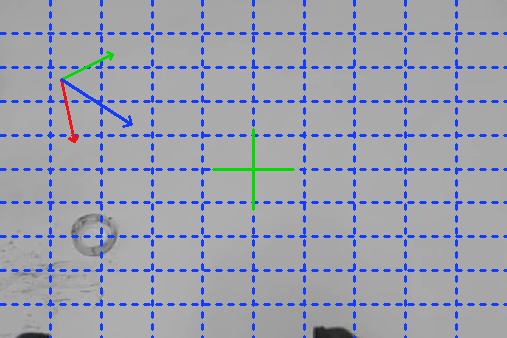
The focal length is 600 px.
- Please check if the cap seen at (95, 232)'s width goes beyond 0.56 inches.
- Yes
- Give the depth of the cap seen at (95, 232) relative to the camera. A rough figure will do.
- 17 inches
